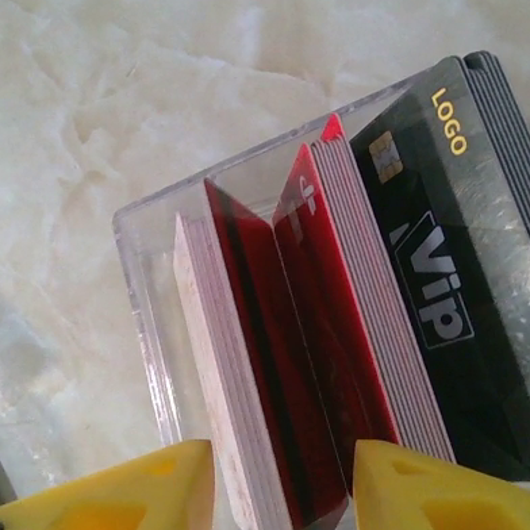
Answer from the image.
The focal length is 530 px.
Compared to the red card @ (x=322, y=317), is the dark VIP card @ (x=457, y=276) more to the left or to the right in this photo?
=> right
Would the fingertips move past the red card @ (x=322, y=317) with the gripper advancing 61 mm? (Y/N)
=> Y
